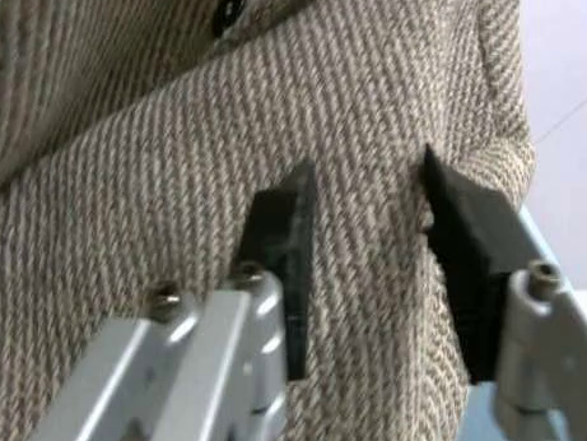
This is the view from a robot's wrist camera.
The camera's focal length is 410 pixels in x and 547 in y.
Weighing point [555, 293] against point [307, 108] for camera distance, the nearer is point [555, 293].
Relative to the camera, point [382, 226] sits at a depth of 0.140 m.
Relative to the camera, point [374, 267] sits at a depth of 0.140 m.
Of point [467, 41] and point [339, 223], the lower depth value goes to point [339, 223].
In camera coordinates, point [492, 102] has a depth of 0.175 m.
